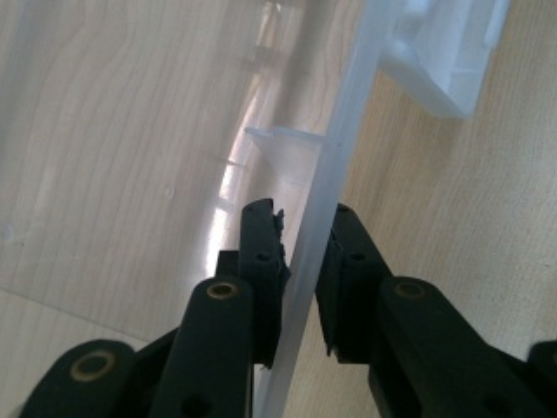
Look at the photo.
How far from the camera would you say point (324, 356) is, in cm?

17.1 centimeters

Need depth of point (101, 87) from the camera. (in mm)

186 millimeters

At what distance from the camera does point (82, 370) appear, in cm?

5.4 centimeters

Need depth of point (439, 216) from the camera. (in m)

0.170 meters

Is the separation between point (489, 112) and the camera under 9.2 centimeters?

no

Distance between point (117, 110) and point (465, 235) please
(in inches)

6.9 inches

